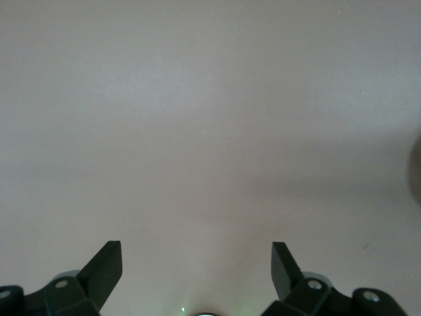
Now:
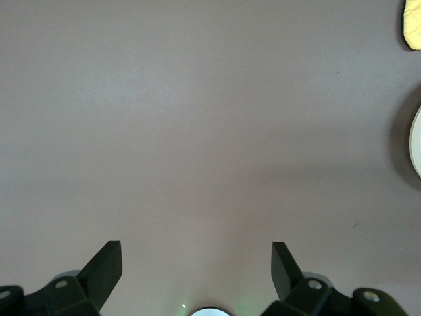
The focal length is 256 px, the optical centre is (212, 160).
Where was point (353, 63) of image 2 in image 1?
[378, 83]
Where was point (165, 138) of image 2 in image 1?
[182, 140]
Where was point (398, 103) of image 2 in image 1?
out of view
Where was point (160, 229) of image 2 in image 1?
[167, 230]
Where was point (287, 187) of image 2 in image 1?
[299, 201]
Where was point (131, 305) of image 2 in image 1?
[131, 303]
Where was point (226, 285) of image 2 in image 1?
[228, 293]
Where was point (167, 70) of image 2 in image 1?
[191, 74]
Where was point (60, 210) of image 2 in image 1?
[71, 201]
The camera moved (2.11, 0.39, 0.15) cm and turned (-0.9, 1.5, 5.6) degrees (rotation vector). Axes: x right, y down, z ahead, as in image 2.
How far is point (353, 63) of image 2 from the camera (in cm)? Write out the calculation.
Match in image 1: (378, 83)
Lens distortion: small
Without the rotation = (378, 83) rotated by (0.9, -1.5, -5.6) degrees = (361, 64)
Disparity in x = 361 - 353 = 8 px, too small to triangulate
Estimated depth: about 57.1 cm
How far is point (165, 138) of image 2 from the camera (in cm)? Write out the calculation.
Match in image 1: (182, 140)
Lens distortion: small
Without the rotation = (182, 140) rotated by (0.9, -1.5, -5.6) degrees = (173, 139)
Disparity in x = 173 - 165 = 8 px, too small to triangulate
Estimated depth: about 62.5 cm
